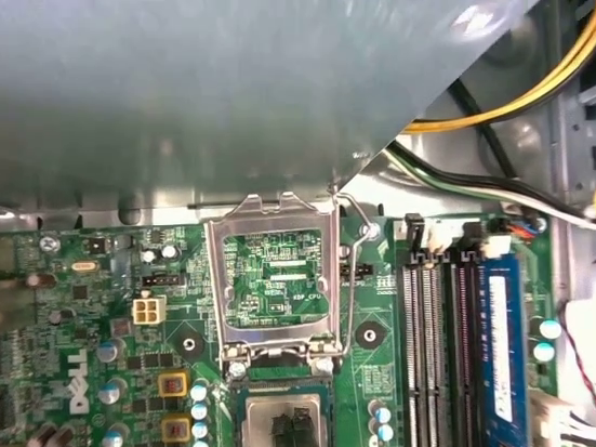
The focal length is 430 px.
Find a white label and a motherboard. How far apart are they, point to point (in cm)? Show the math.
White label: at (498, 281), depth ≈ 16.2 cm
Motherboard: at (128, 386), depth ≈ 17.9 cm
Gap across the image ≈ 15.3 cm
Depth gap = 17.9 − 16.2 = 1.7 cm
Straight-line distance = √(gap across the image² + depth gap²) = √(15.3² + 1.7²) = 15.4 cm
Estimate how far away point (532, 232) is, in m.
0.168
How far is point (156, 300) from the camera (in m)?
0.167
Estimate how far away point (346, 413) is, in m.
0.181
